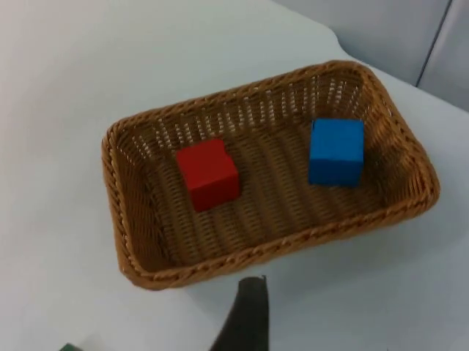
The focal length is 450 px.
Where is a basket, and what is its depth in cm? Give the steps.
Position in the image: (170, 245)
Opposite edges: (111, 213), (409, 130)
Size in pixels = sqrt((409 - 111)^2 + (213 - 130)^2) = 309 px
Physical size: about 29.1 cm
Distance from the camera = focal length * physical size / size in pixels = 450 * 29.1 / 309 = 42.4 cm
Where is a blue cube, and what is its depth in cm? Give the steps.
Position in the image: (335, 148)
Opposite edges: (335, 185), (337, 119)
Size in pixels = sqrt((337 - 335)^2 + (185 - 119)^2) = 66 px
Physical size: about 6.8 cm
Distance from the camera = focal length * physical size / size in pixels = 450 * 6.8 / 66 = 46.4 cm
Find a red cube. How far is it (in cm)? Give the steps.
Position in the image: (209, 171)
Opposite edges: (198, 143), (220, 203)
Size in pixels = sqrt((220 - 198)^2 + (203 - 143)^2) = 64 px
Physical size: about 6.5 cm
Distance from the camera = focal length * physical size / size in pixels = 450 * 6.5 / 64 = 45.7 cm
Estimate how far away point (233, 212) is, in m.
0.46
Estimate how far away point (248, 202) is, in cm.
46.8
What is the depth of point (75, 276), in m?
0.45
